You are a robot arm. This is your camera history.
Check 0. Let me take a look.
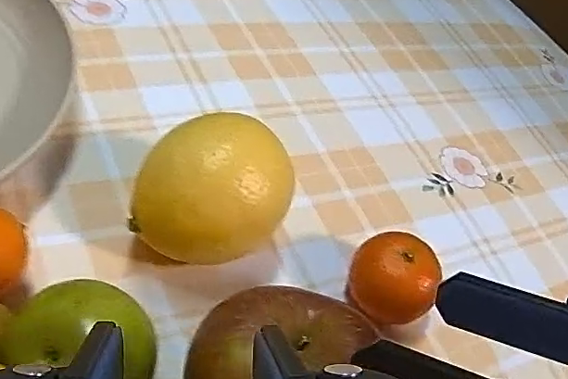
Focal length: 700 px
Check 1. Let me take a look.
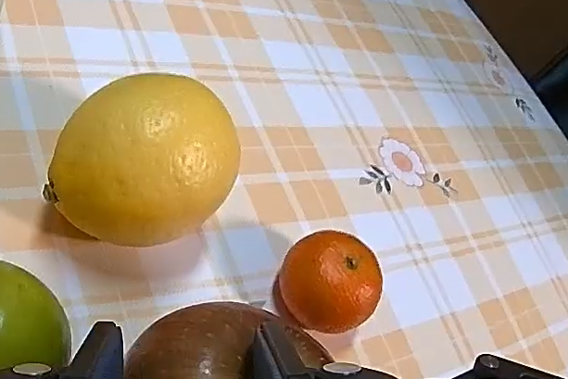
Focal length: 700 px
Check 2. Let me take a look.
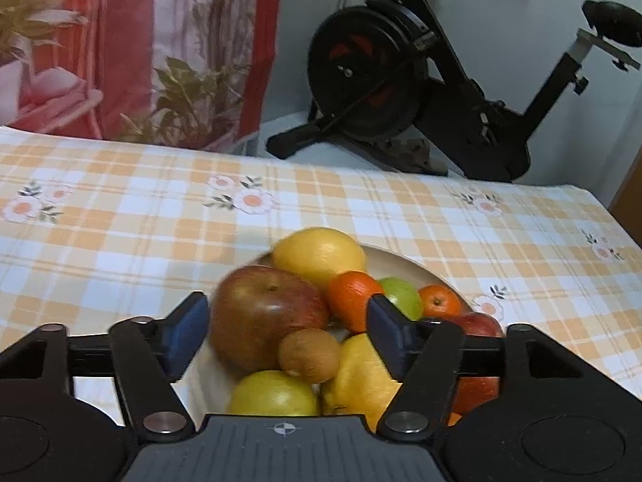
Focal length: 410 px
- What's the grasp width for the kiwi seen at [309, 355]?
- ~3 cm.
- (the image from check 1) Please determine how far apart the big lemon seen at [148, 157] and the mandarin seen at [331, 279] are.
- ~8 cm.
